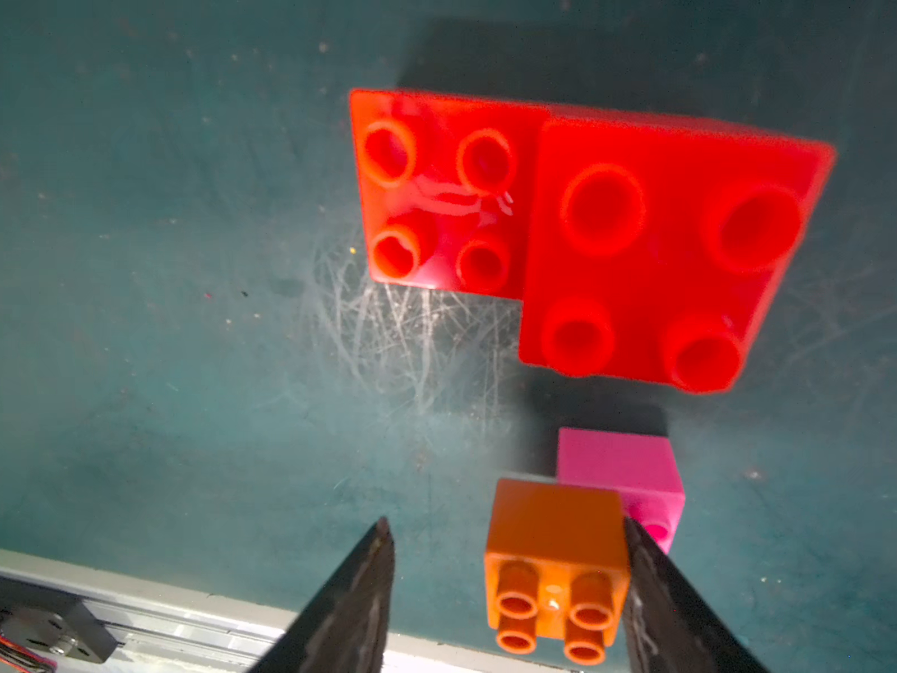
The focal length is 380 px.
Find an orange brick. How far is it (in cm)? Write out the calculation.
Pixel: (556, 557)
Opposite edges: (485, 563), (629, 582)
Size in pixels = sqrt((629 - 485)^2 + (582 - 563)^2) = 145 px
Real size: about 3.1 cm
Depth = focal length * real size / size in pixels = 380 * 3.1 / 145 = 8.1 cm
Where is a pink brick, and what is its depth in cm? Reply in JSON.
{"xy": [628, 464], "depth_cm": 9.9}
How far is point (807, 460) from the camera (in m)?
0.104
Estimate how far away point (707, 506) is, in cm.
11.8
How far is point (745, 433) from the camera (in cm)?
10.3
